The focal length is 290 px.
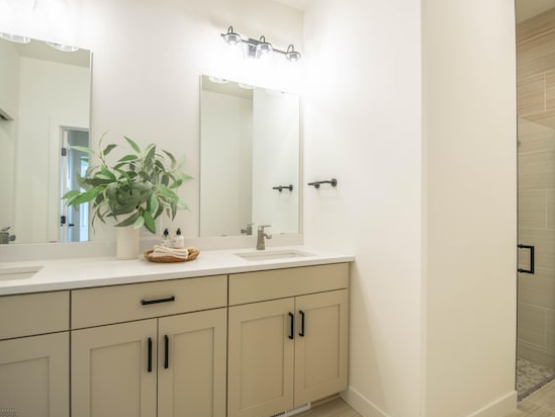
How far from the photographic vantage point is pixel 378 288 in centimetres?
161

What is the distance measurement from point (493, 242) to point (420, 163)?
721 millimetres

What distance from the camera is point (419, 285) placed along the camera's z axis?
1381 mm

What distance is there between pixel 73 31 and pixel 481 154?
237 centimetres

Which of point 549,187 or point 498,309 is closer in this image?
point 498,309

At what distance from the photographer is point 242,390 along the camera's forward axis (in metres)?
1.47

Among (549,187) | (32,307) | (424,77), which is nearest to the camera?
(32,307)

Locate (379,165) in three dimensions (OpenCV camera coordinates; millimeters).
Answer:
(568, -238, 1607)

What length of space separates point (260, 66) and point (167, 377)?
2066 millimetres

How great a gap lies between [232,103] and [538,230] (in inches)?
97.9

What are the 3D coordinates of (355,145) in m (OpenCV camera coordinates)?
(0.48, -0.39, 1.78)

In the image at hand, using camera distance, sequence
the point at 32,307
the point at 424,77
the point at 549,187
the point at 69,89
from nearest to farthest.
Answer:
the point at 32,307, the point at 424,77, the point at 69,89, the point at 549,187

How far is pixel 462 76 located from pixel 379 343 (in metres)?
1.49

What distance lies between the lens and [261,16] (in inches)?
86.7

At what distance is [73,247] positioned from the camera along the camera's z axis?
5.38 feet

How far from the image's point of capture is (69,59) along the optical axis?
5.33ft

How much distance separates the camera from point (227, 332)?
1.43 meters

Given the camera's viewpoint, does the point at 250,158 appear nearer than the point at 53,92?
No

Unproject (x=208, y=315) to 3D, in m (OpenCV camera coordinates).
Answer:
(-0.32, 0.50, 1.39)

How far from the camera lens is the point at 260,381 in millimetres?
1516

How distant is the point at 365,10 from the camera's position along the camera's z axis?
5.59 ft

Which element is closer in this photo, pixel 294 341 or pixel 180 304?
pixel 180 304

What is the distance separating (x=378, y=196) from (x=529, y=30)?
2.17 metres
